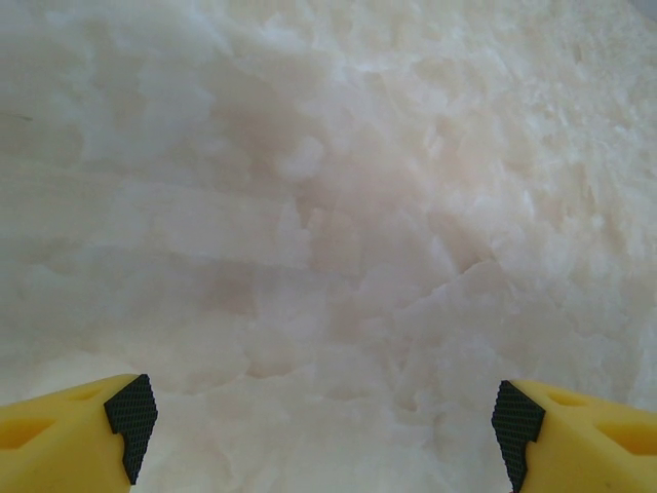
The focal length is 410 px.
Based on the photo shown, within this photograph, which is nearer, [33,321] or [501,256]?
[33,321]

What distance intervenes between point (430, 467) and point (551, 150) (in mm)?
217

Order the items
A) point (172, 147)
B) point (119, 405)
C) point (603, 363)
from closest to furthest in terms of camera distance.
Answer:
point (119, 405), point (172, 147), point (603, 363)

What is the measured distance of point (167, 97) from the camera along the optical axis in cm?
15.3

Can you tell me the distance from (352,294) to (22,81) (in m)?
0.144

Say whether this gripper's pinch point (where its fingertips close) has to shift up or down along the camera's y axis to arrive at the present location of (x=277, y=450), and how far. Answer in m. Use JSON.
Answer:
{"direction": "down", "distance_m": 0.044}

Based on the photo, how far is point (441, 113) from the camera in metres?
0.224

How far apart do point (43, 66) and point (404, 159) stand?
6.10 inches

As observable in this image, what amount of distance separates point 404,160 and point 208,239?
109 millimetres

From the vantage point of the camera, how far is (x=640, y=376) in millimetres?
295

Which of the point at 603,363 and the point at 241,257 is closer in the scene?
the point at 241,257

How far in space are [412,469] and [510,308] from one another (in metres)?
0.107

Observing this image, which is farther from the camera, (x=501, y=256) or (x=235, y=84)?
(x=501, y=256)

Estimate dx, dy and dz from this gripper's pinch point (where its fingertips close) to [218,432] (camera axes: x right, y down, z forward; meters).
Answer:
(-0.039, 0.033, 0.053)

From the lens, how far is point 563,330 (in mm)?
256

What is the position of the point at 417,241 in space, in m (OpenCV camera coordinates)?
(0.048, -0.004, 0.204)

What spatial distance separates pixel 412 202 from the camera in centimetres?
20.6

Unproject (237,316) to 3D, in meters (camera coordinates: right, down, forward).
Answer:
(-0.032, 0.026, 0.156)

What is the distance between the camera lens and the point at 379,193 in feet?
0.644

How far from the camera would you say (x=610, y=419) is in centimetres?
7.1

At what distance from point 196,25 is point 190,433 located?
0.157m

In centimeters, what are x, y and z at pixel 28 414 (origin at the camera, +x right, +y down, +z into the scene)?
(-5.3, 2.9, 7.2)

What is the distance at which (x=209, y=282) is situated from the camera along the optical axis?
0.499 ft

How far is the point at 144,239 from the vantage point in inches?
5.62

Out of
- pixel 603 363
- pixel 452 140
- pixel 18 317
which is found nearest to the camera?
pixel 18 317

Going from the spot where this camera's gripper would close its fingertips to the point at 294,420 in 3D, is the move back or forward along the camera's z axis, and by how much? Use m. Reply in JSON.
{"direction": "forward", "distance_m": 0.068}

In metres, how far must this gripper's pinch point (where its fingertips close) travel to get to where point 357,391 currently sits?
0.090
